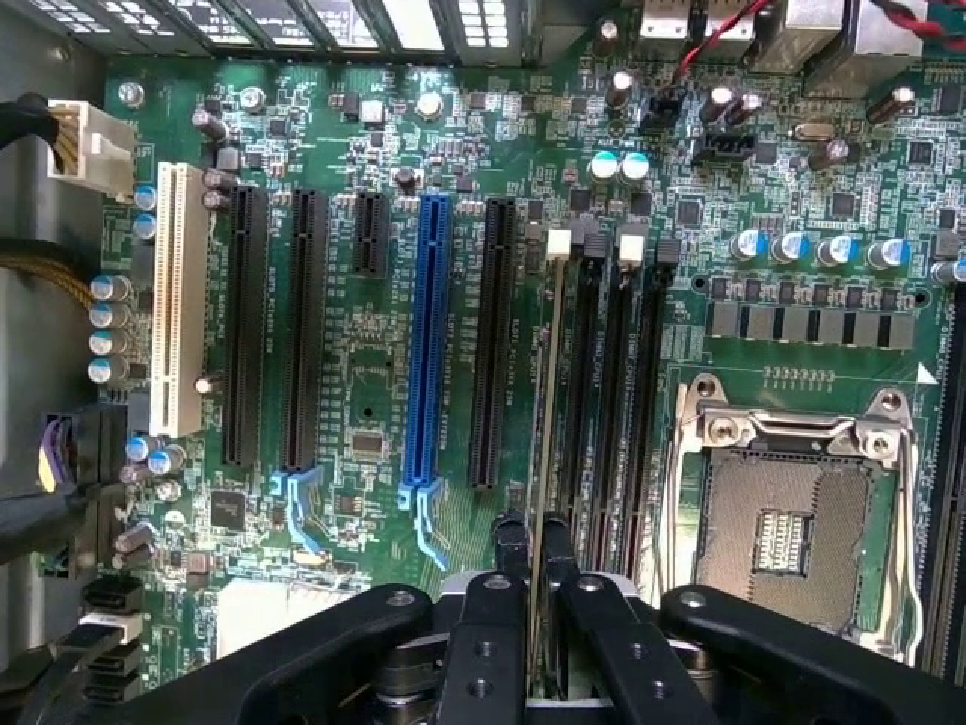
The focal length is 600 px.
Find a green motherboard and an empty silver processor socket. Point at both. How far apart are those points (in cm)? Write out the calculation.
Green motherboard: at (364, 379), depth ~ 19.6 cm
Empty silver processor socket: at (793, 515), depth ~ 18.6 cm
Difference across the image ~ 14.3 cm
Depth difference = 19.6 - 18.6 = 1.0 cm
Distance = sqrt(difference across the image**2 + depth difference**2) = sqrt(14.3**2 + 1.0**2) = 14.3 cm
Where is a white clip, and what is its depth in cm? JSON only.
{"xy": [559, 240], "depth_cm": 17.1}
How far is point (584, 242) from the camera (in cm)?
17.1
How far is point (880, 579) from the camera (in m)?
0.18
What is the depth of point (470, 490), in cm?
18.7
